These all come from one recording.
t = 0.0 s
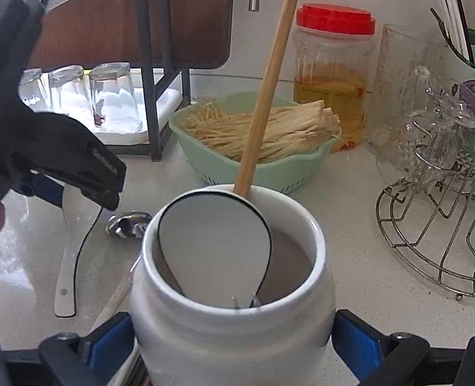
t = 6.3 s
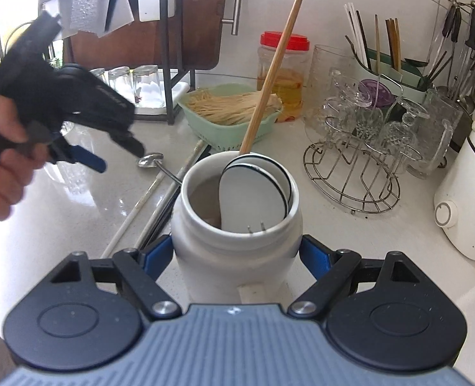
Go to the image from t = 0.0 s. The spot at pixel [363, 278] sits 27.8 centimeters from the camera.
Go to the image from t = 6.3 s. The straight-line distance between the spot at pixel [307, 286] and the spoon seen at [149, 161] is 26.2 centimeters.
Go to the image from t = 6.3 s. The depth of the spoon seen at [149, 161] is 32.1 centimeters.
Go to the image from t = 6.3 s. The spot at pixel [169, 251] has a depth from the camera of 12.1 centimeters.
